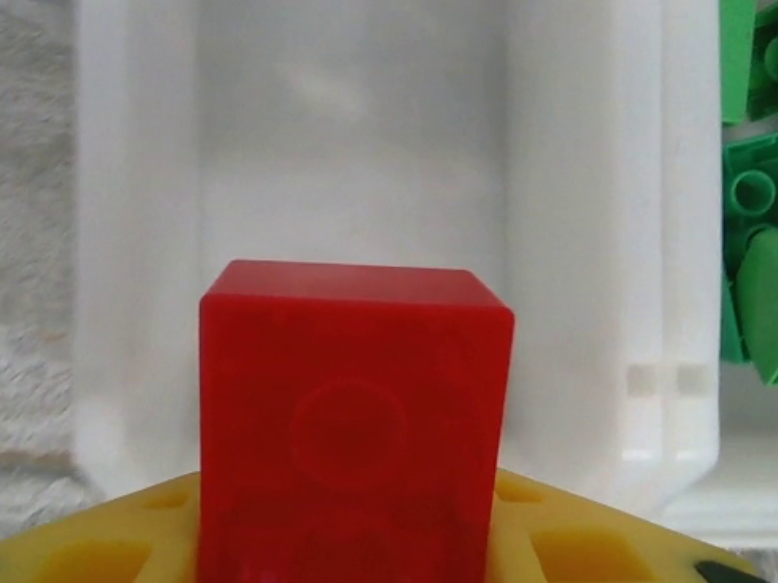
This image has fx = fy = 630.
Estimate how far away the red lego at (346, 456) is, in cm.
6.6
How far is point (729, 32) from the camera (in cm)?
17.0
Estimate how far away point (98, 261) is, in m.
0.128
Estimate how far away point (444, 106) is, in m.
0.203
